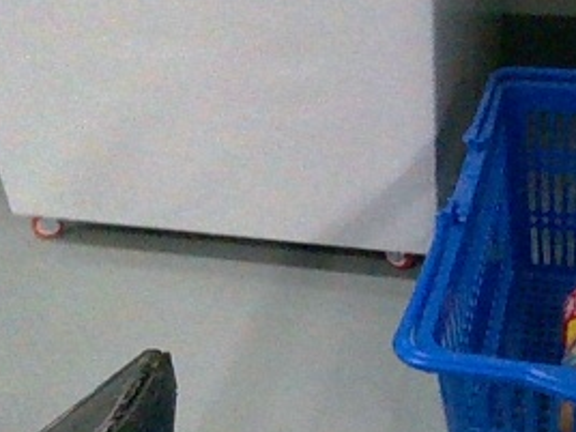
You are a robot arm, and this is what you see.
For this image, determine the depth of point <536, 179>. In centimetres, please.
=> 84.3
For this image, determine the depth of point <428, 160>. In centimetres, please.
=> 84.0
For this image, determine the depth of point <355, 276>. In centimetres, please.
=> 95.7
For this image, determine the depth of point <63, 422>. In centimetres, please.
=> 9.0
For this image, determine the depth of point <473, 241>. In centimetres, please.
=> 67.9
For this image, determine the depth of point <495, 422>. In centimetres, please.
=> 56.9
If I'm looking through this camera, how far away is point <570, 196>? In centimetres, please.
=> 84.3
